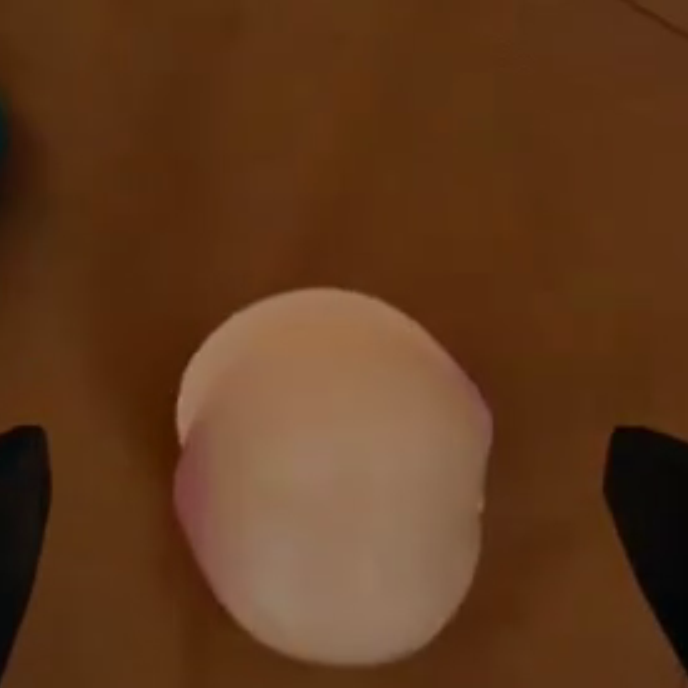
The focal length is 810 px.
The distance separating the orange cloth at (654, 198) and the peach at (331, 471) is roughly 8.7 cm.
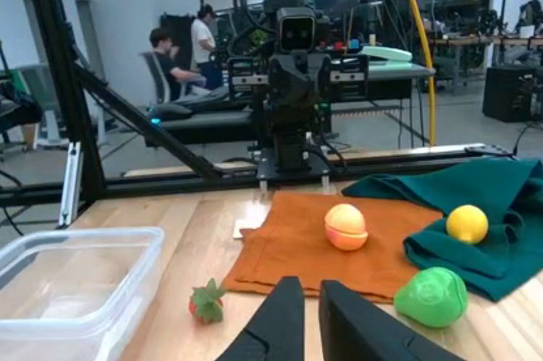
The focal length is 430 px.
The distance separating the yellow fruit at (465, 221) and the red strawberry at (207, 300) is roughly 30.3 cm.
